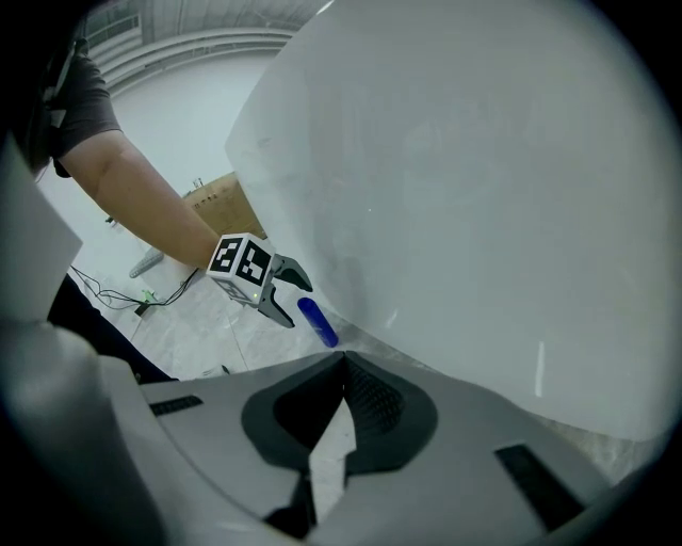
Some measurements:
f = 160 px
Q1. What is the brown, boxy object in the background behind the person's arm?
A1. It looks like a cardboard box.

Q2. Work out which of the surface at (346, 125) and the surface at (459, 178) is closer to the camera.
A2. The surface at (459, 178)

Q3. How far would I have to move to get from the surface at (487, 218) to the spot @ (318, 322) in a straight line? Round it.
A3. 37 cm

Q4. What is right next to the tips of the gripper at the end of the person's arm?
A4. A blue cylindrical object is right next to the gripper's tips.

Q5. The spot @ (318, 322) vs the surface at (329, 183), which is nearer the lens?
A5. The surface at (329, 183)

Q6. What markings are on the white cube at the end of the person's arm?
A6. It has black and white square marker patterns on its faces.

